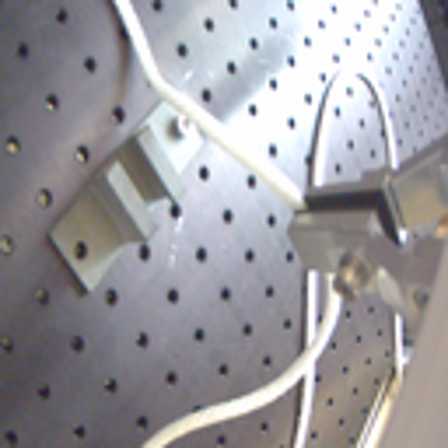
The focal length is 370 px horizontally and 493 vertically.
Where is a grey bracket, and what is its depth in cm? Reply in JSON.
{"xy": [117, 211], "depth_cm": 15.9}
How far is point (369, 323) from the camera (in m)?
0.299
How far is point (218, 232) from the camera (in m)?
0.211
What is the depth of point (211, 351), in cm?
20.7
